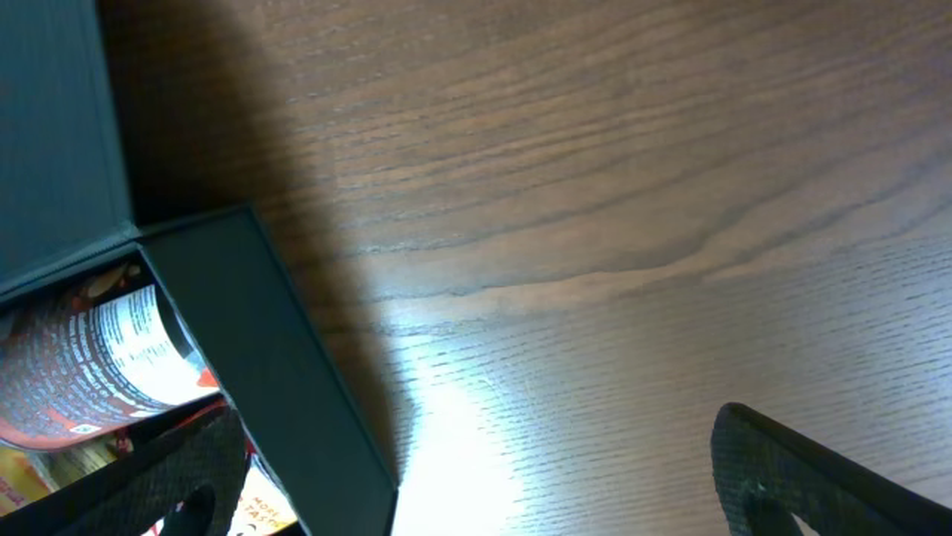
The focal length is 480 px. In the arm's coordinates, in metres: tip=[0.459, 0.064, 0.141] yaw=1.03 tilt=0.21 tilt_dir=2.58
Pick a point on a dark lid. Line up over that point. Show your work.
Dark lid: pixel (64, 192)
Where the gripper would land: (472, 269)
Offset right in the image ≈ -0.141 m
Offset up in the image ≈ 0.042 m
Image right, in the arm's axes = (cos(yaw), sin(yaw)) = (cos(1.03), sin(1.03)) = (0.515, 0.857)
Image up, in the arm's axes = (-sin(yaw), cos(yaw)) = (-0.857, 0.515)
Move = offset right × image right + offset up × image up = -0.141 × (0.515, 0.857) + 0.042 × (-0.857, 0.515) = (-0.109, -0.099) m
Target = tip + move = (0.459, 0.064) + (-0.109, -0.099) = (0.350, -0.035) m
Length of the move = √((-0.109)² + (-0.099)²) = 0.147 m
Lined up to begin with (within 0.02 m)? 0.147 ≥ 0.02, so no
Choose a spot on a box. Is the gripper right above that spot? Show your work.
Box: pixel (70, 230)
Where the gripper would land: (472, 269)
Offset right in the image ≈ -0.137 m
Offset up in the image ≈ 0.031 m
Image right, in the arm's axes = (cos(yaw), sin(yaw)) = (cos(1.03), sin(1.03)) = (0.515, 0.857)
Image up, in the arm's axes = (-sin(yaw), cos(yaw)) = (-0.857, 0.515)
Move = offset right × image right + offset up × image up = -0.137 × (0.515, 0.857) + 0.031 × (-0.857, 0.515) = (-0.097, -0.101) m
Target = tip + move = (0.459, 0.064) + (-0.097, -0.101) = (0.362, -0.037) m
Length of the move = √((-0.097)² + (-0.101)²) = 0.140 m
Lined up (within 0.02 m)? 0.140 ≥ 0.02, so no
